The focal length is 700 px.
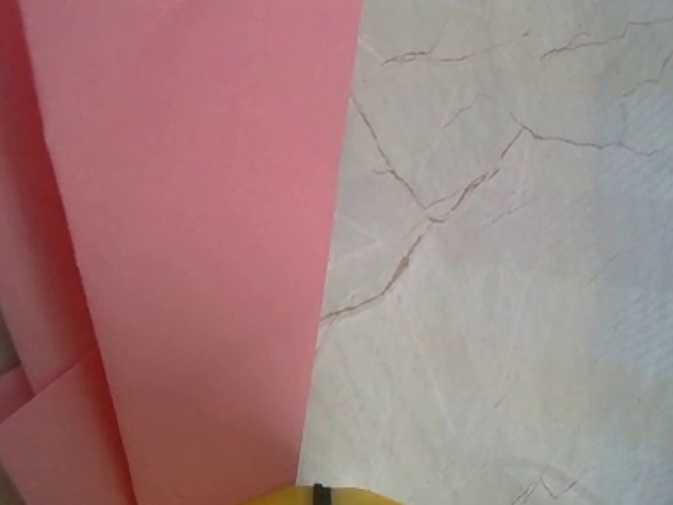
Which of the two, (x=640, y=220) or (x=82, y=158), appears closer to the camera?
(x=82, y=158)

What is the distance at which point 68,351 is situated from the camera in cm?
6.5

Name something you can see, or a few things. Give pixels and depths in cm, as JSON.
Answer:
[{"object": "paper", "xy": [204, 156], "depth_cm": 7.2}]

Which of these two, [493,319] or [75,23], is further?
[493,319]

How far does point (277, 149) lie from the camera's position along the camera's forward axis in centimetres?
8.0

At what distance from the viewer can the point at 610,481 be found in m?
0.22

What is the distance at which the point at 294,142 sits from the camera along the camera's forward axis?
8.3 cm

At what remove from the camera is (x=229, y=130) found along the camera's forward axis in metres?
0.07

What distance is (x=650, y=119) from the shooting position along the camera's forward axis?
20.0 cm

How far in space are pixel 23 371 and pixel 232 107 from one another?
0.111 ft

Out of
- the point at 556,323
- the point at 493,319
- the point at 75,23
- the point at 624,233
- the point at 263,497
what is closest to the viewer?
the point at 75,23

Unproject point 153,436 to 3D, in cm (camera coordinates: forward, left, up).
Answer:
(7.2, 1.9, -1.9)

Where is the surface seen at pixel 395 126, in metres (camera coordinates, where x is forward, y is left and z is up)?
(0.103, -0.009, 0.018)

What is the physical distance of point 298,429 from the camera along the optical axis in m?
0.09

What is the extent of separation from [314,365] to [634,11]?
0.14 meters

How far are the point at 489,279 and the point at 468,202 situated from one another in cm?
1.8

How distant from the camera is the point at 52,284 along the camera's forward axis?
6.3cm
